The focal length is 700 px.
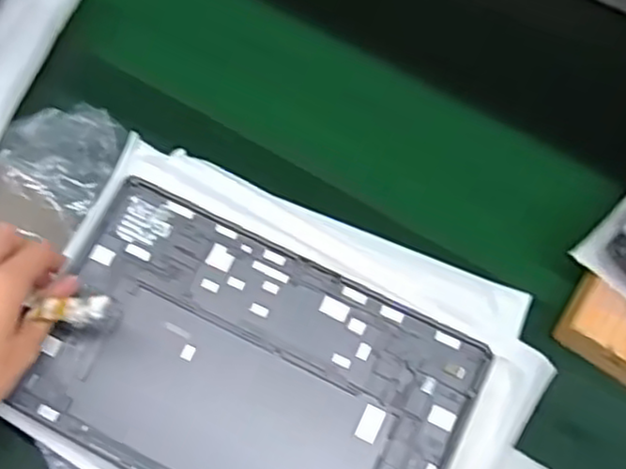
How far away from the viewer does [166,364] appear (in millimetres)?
417

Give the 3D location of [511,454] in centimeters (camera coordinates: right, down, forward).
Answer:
(11.7, 13.8, 45.6)

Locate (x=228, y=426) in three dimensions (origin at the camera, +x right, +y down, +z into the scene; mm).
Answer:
(-52, 117, 414)

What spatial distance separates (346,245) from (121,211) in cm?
15.1

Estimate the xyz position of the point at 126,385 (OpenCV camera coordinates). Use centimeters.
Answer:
(-11.5, 9.3, 40.9)

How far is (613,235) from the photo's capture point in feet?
1.74

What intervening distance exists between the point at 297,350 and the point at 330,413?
1.68 inches

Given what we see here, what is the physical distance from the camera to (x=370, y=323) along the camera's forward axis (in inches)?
17.75

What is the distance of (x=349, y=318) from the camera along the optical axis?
449mm

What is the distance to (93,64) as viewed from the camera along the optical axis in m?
0.55

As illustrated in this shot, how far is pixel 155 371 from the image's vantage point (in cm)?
41.5

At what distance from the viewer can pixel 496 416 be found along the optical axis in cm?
44.1

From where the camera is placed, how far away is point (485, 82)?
0.82 metres

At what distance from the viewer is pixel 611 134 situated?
803mm
